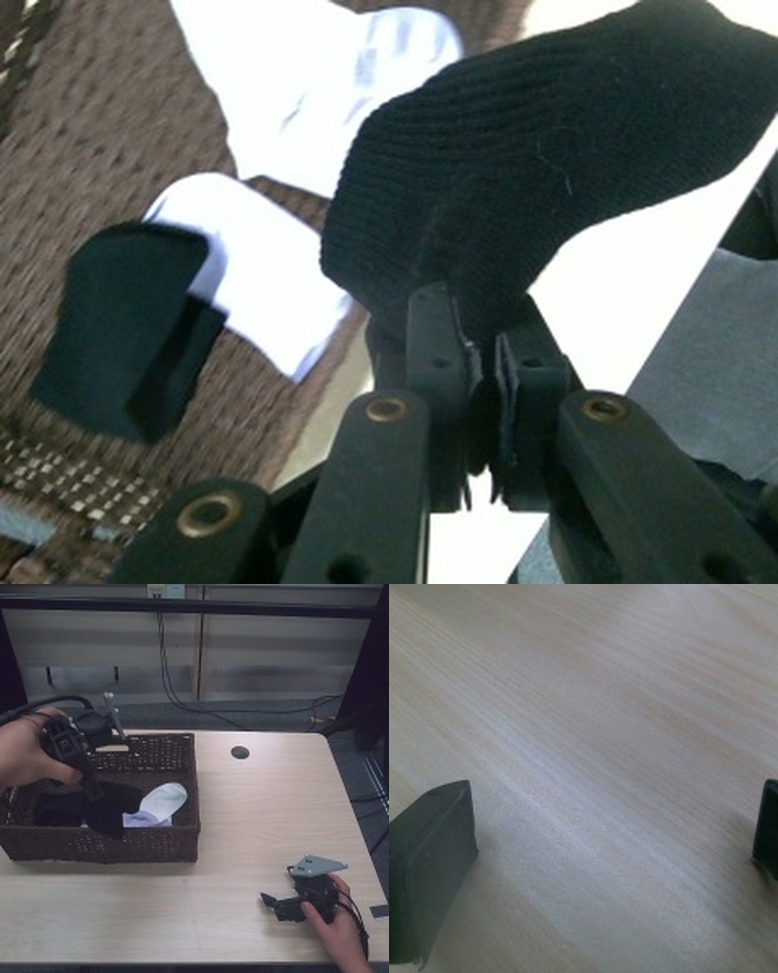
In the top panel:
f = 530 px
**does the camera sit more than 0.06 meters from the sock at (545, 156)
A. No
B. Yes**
B

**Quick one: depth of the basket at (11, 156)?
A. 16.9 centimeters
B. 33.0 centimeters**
B

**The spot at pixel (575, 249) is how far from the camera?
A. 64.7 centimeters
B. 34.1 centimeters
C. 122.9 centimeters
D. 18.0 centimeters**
B

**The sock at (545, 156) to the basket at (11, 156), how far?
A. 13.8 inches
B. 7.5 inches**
A

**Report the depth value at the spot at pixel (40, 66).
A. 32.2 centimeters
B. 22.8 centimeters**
A

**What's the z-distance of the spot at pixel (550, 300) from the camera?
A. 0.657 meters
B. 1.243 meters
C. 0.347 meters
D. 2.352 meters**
C

